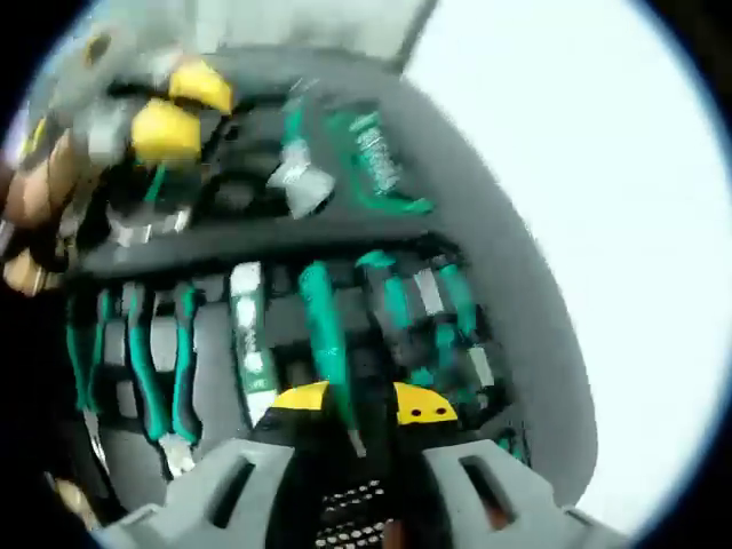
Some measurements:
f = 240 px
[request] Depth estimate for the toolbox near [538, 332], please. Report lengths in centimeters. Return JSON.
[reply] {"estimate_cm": 23.0}
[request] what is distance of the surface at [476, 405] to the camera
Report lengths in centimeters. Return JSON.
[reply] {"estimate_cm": 15.2}
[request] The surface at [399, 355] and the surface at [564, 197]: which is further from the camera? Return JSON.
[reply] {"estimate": "surface at [564, 197]"}
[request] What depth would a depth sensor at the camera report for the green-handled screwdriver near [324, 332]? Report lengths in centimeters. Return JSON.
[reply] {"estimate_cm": 14.4}
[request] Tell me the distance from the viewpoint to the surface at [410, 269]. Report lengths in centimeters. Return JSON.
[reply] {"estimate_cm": 19.3}
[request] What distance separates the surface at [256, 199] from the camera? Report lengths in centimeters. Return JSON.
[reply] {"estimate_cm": 17.5}
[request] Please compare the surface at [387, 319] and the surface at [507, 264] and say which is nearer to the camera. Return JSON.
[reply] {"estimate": "surface at [387, 319]"}
